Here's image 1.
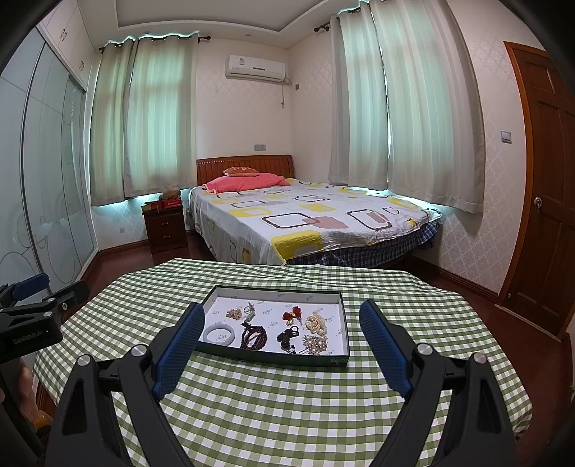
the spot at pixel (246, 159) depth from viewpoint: 2.7 m
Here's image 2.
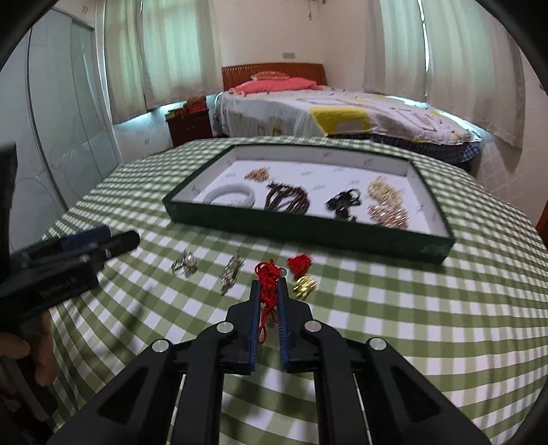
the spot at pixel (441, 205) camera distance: 0.2 m
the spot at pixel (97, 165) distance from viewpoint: 1.5 m
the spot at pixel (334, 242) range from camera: 0.2 m
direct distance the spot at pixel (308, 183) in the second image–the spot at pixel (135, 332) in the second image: 0.3 m
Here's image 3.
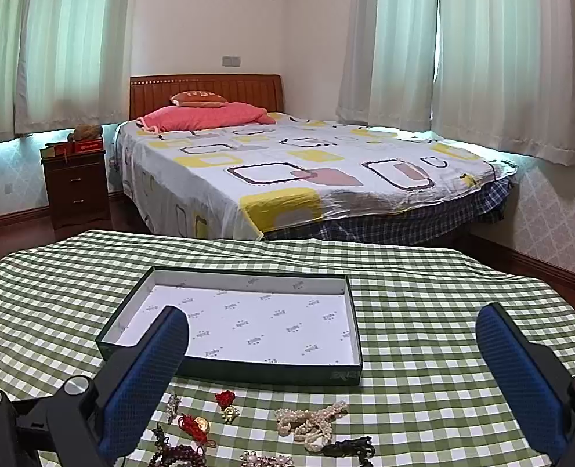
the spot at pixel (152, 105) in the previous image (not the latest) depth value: 1.7 m
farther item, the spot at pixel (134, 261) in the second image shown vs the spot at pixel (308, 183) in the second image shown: The spot at pixel (308, 183) in the second image shown
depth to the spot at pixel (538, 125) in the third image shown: 1.3 m
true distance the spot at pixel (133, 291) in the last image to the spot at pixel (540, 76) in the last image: 1.8 m
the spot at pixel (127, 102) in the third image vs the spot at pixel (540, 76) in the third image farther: The spot at pixel (127, 102) in the third image
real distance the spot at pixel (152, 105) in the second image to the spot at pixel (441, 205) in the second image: 2.6 m
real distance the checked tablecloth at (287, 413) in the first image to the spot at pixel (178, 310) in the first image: 0.4 m
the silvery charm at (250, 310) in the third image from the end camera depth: 0.5 m
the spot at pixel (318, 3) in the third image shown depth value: 2.5 m
